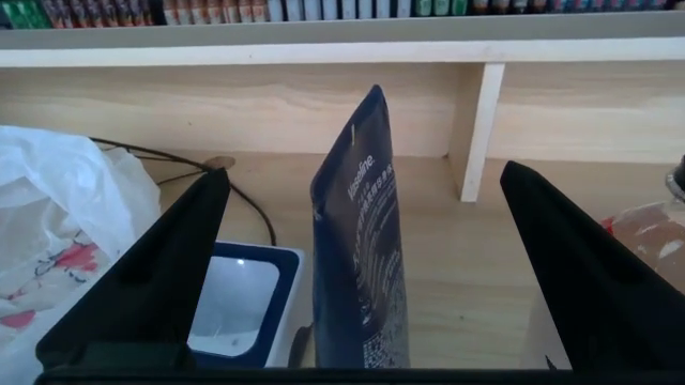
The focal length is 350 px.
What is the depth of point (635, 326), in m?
0.07
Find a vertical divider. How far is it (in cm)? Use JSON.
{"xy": [482, 75], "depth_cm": 33.2}
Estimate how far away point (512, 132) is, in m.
0.47
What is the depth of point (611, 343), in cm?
7.2
